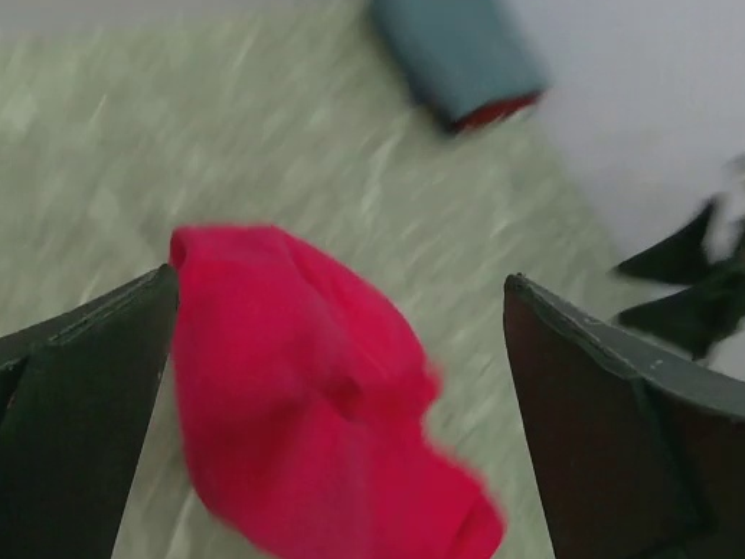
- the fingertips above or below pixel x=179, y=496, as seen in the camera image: Above.
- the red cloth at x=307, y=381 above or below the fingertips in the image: Below.
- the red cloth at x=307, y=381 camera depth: 18.4 inches.
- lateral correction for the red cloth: 1.6 inches to the left.
